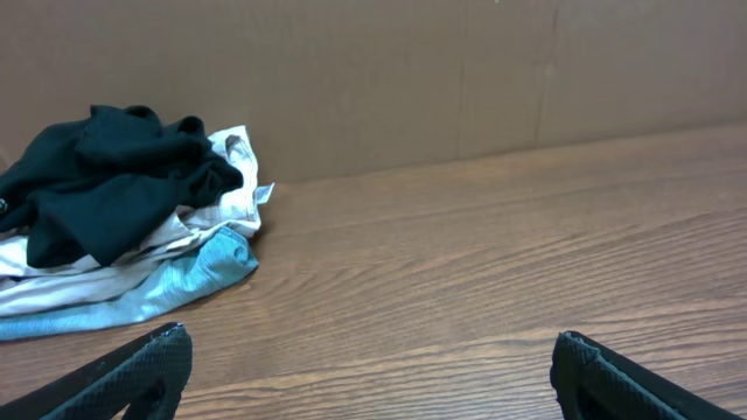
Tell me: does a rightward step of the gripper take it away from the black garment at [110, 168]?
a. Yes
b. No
a.
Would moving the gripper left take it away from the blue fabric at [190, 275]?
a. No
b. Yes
a.
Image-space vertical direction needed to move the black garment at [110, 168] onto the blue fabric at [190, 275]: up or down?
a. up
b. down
b.
